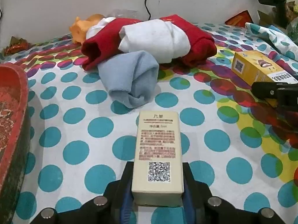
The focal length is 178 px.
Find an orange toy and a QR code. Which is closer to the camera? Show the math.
Orange toy: at (81, 25), depth ≈ 25.5 cm
QR code: at (159, 171), depth ≈ 9.9 cm
Depths: 9.9 < 25.5
Answer: QR code
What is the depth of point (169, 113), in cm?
12.7
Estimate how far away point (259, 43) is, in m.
0.32
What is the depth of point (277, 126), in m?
0.16
